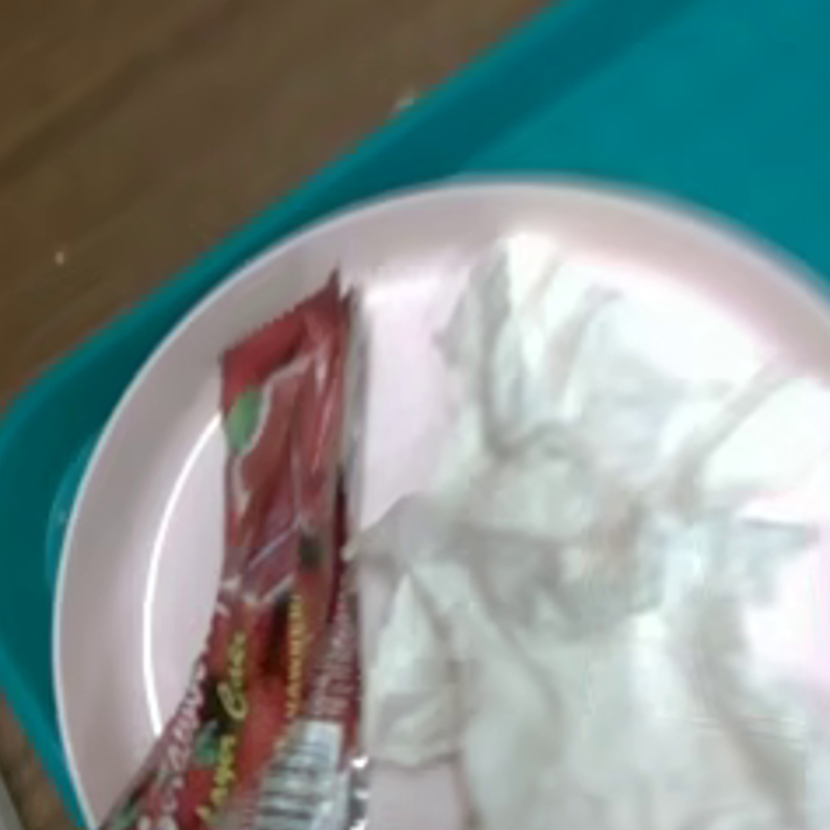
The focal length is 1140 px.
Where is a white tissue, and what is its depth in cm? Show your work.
Position in the image: (572, 569)
Endpoints: (369, 606), (780, 568)
Apparent span = √((780 - 369)² + (606 - 568)²) = 413 px
True span ≈ 8.7 cm
Distance = focal length · true span / apparent span = 1140 · 8.7 / 413 = 24.0 cm
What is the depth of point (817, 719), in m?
0.230
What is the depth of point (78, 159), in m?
0.292
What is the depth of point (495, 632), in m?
0.233
